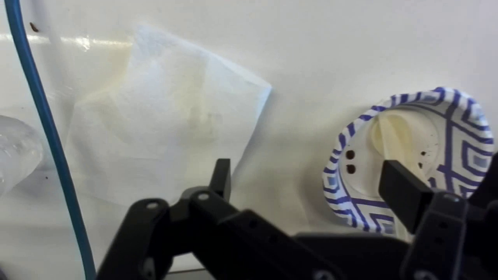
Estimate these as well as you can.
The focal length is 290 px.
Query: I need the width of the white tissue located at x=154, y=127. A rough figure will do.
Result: It measures about 0.15 meters.
